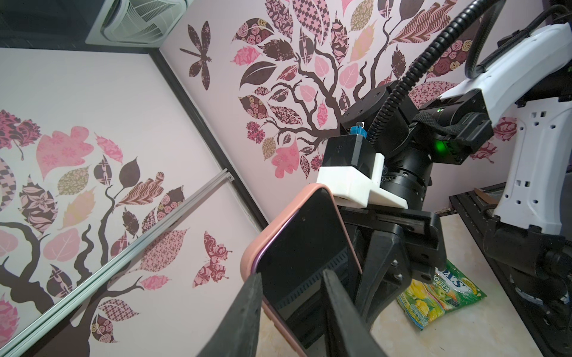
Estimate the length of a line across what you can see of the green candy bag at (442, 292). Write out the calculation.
Actual size ≈ 14.6 cm
Edge pixels: (406, 313), (467, 278)
Size in the image = √((467 - 406)² + (313 - 278)²) = 70 px
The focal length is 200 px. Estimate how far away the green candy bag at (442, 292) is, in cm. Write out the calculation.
Distance from the camera = focal length × actual size / size in the image = 200 × 14.6 / 70 = 41.7 cm
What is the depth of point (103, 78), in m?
0.618
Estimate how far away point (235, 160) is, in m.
0.890
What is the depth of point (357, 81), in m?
0.605
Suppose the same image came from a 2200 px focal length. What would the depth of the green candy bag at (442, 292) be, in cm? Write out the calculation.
Distance from the camera = focal length × actual size / size in the image = 2200 × 14.6 / 70 = 458.9 cm
